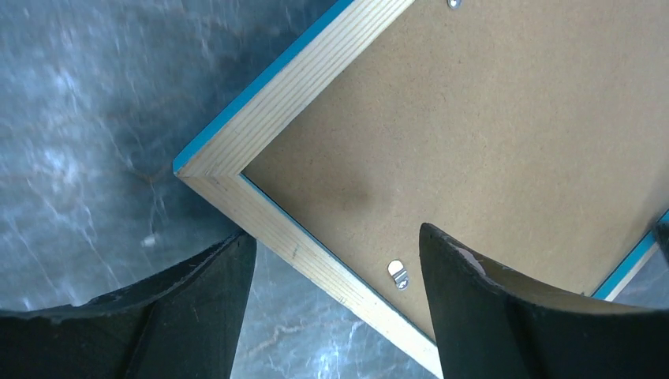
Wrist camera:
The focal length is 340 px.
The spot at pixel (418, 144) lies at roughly 7 inches from the camera.
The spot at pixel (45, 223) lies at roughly 5 inches from the camera.
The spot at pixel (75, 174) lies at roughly 5 inches from the camera.
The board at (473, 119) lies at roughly 7 inches from the camera.
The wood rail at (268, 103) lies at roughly 5 inches from the camera.
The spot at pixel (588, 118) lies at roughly 9 inches from the camera.
